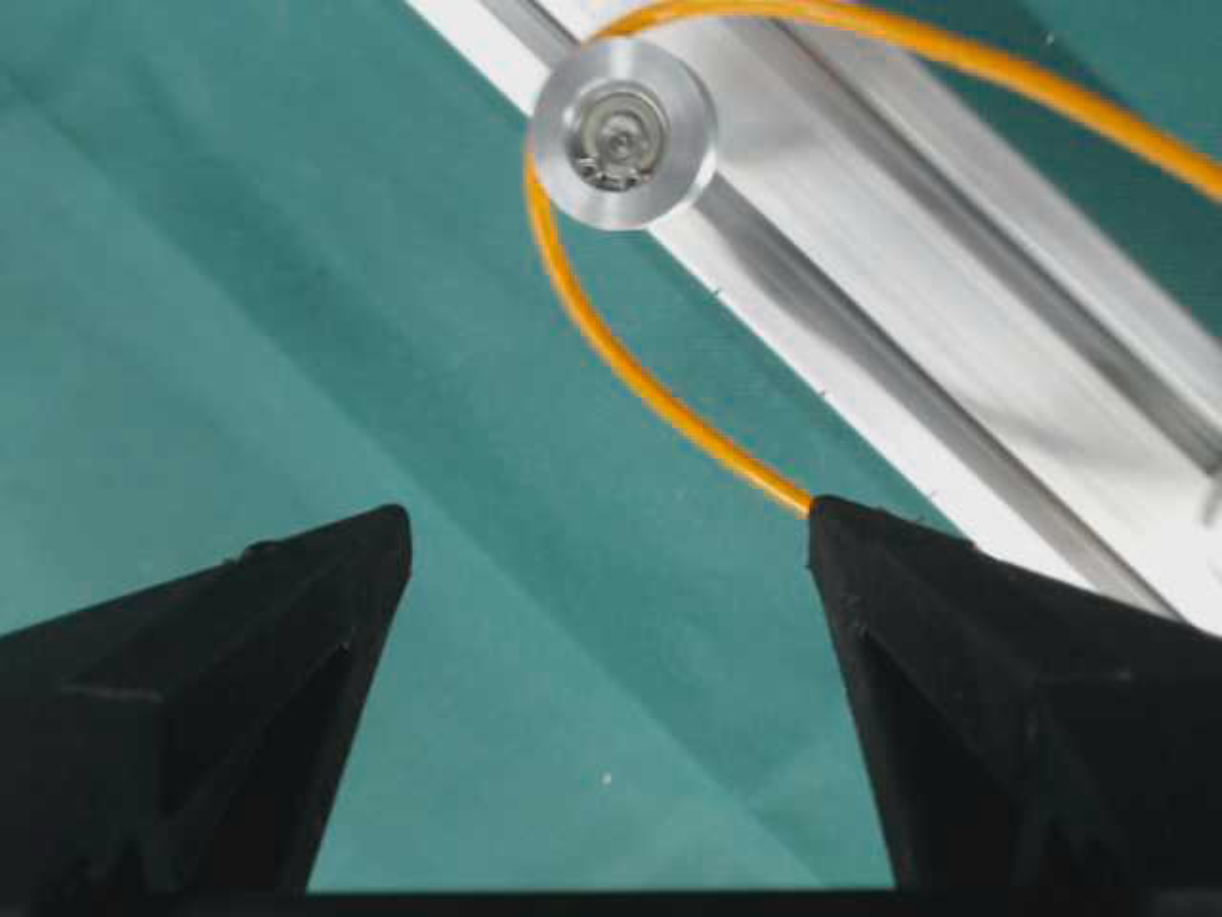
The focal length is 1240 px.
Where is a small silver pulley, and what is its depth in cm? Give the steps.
Pixel: (625, 123)
Opposite edges: (622, 39), (622, 228)
Size in pixels = 228 - 39 = 189 px
Physical size: about 3.2 cm
Depth = focal length * physical size / size in pixels = 1240 * 3.2 / 189 = 21.0 cm
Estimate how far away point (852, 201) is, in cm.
24.8
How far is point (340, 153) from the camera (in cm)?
30.0
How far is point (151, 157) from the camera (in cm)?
31.2
